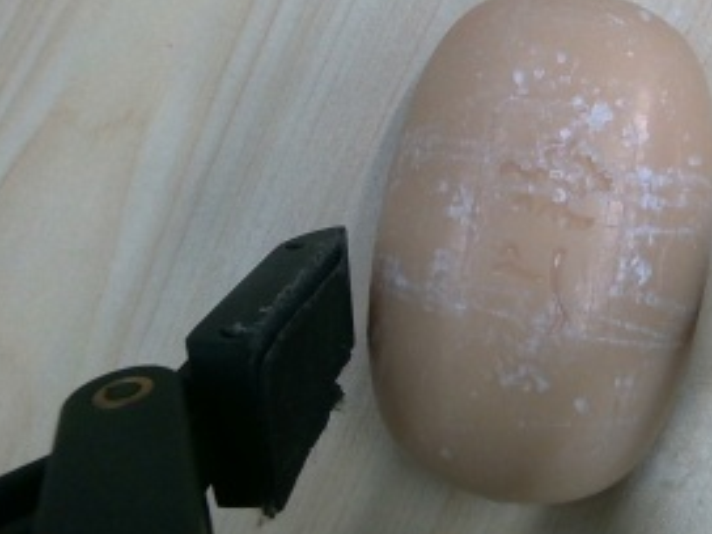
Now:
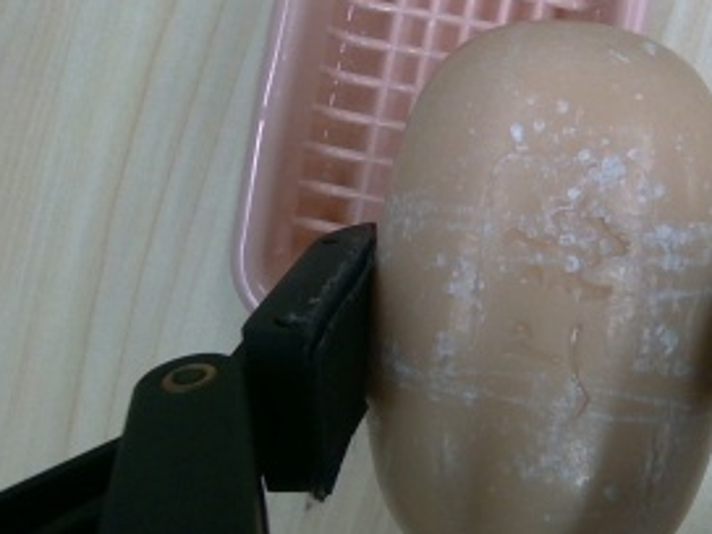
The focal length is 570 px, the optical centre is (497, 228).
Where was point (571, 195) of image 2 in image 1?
moved
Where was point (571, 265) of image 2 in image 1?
moved
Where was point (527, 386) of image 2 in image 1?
moved
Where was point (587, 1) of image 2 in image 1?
out of view
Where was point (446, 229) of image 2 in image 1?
moved
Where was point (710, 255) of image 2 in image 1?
moved
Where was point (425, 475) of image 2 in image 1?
moved
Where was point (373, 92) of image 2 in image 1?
out of view
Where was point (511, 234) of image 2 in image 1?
moved
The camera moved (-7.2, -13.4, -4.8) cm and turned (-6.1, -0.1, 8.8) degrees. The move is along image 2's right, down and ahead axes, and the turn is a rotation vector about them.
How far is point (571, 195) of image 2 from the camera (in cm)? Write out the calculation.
Match in image 1: it moved, so can't triangulate
Depth by eye ~ 7.5 cm
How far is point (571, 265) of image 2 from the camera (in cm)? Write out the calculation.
Match in image 1: it moved, so can't triangulate
Depth by eye ~ 7.5 cm
